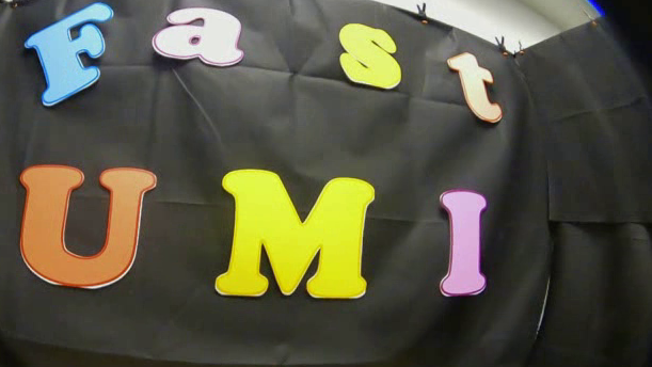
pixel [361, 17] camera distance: 86.1 cm.
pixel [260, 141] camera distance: 67.3 cm.
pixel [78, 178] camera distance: 51.0 cm.
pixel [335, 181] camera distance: 71.0 cm.
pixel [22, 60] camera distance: 51.0 cm.
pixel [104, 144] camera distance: 55.0 cm.
